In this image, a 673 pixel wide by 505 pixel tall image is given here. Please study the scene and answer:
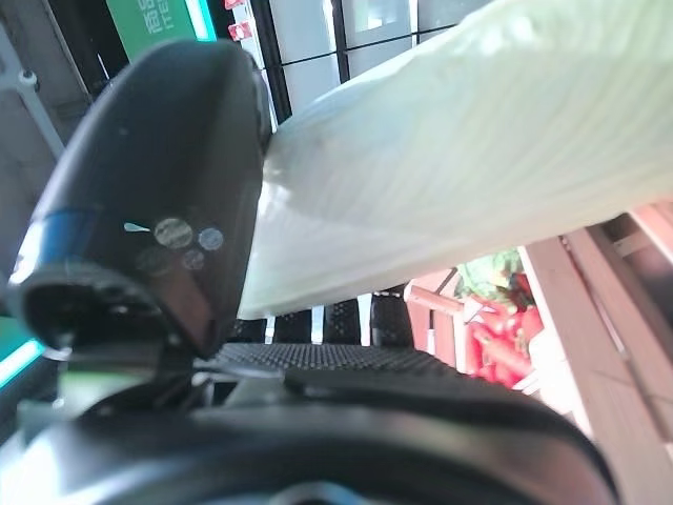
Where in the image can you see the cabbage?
(473, 159)

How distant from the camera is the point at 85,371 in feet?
0.163
